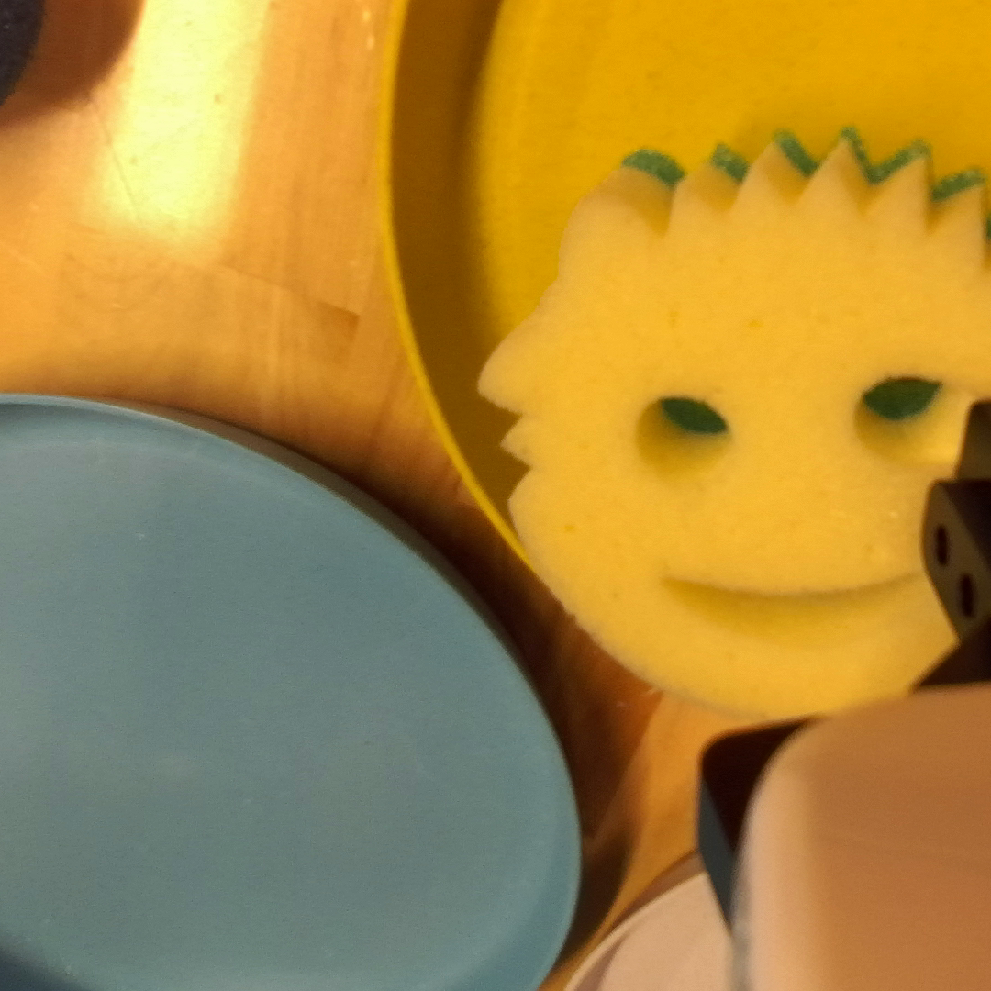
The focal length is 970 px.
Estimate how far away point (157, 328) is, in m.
0.235
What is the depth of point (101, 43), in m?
0.207
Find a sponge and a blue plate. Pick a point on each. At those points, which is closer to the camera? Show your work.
Sponge: pixel (797, 301), depth ≈ 14.5 cm
Blue plate: pixel (161, 755), depth ≈ 29.4 cm
Comparison: 14.5 < 29.4
Answer: sponge
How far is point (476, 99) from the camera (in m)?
0.199
